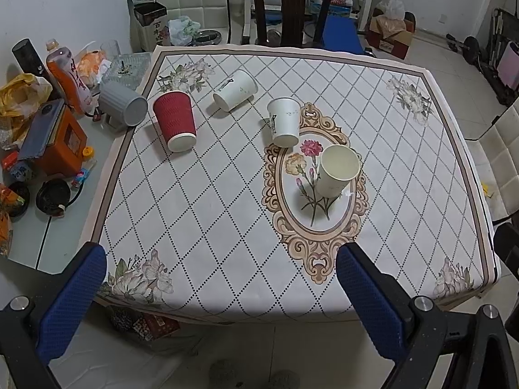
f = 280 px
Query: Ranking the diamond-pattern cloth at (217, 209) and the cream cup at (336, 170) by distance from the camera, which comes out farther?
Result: The more distant is the diamond-pattern cloth.
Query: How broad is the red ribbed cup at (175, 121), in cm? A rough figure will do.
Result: My estimate is 7 centimetres.
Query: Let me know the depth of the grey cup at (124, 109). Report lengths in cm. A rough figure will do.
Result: Somewhere near 58 centimetres.
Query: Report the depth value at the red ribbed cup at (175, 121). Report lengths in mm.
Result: Close to 547 millimetres.
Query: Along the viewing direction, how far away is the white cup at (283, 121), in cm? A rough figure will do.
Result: About 54 centimetres.
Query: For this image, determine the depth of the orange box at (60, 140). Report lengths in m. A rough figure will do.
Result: About 0.51 metres from the camera.
